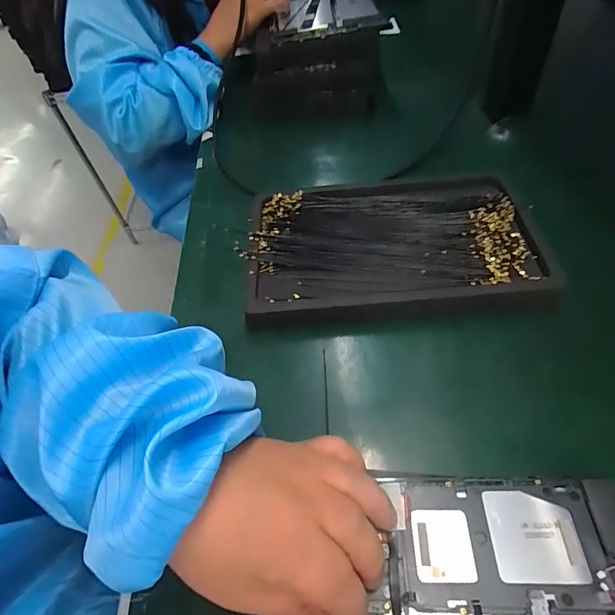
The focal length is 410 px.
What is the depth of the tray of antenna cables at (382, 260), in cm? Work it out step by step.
Opposite edges: (247, 277), (553, 254)
Actual size ~ 27.1 cm
Size in pixels = sqrt((553 - 247)**2 + (277 - 254)**2) = 307 px
Depth = focal length * actual size / size in pixels = 410 * 27.1 / 307 = 36.2 cm
